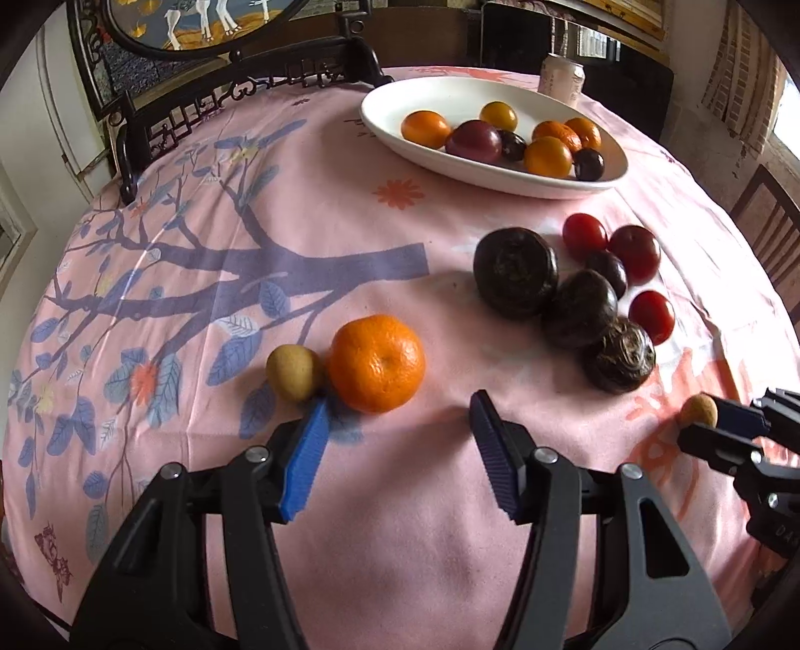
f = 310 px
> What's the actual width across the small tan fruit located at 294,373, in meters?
0.025m
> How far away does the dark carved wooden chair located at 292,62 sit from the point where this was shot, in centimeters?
29.8cm
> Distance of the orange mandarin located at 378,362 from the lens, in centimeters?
10.7cm
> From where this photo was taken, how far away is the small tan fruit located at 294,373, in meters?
0.115m
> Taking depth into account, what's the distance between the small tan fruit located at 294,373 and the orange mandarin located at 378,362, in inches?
1.4in
